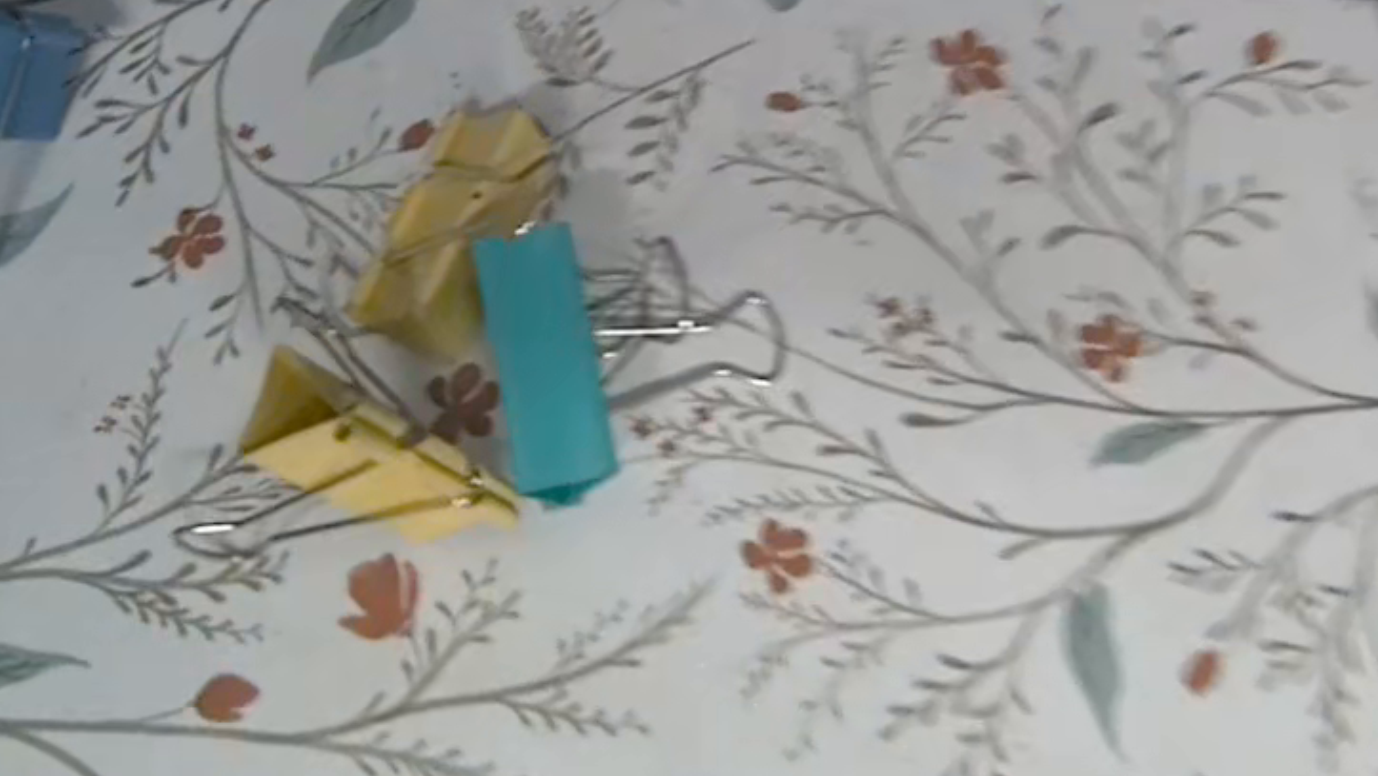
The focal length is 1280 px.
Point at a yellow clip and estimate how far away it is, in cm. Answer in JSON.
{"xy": [481, 191], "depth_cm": 27.2}
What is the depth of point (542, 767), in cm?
24.9
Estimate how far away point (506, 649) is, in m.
0.26
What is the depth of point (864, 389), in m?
0.29
